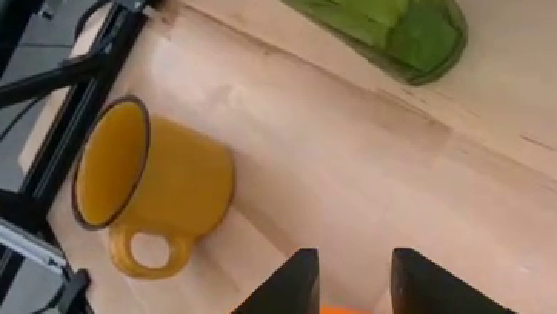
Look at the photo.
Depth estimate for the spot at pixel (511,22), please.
0.308 m
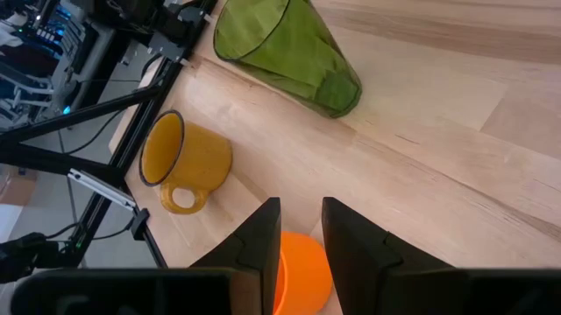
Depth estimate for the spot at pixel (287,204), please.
0.354 m
